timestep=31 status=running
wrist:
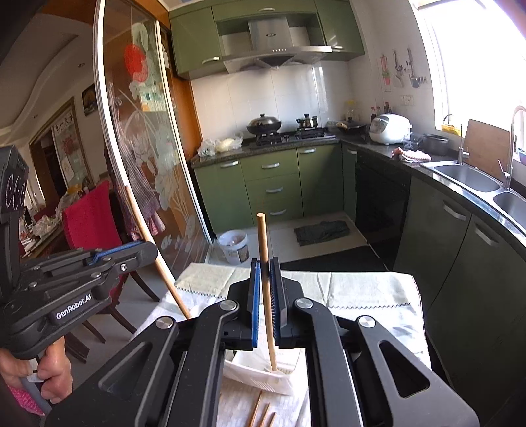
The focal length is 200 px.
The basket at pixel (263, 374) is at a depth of 15 centimetres.
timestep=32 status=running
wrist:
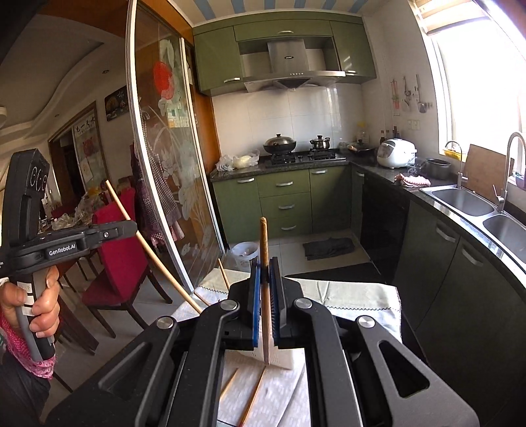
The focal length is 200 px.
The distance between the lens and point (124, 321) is 126 centimetres.
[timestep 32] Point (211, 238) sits 169 centimetres from the camera.
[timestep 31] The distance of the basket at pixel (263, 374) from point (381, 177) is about 120 centimetres.
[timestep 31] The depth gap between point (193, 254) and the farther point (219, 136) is 55 centimetres.
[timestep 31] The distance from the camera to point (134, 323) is 113 centimetres.
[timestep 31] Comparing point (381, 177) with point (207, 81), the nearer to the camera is point (381, 177).
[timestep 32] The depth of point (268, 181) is 175 centimetres.
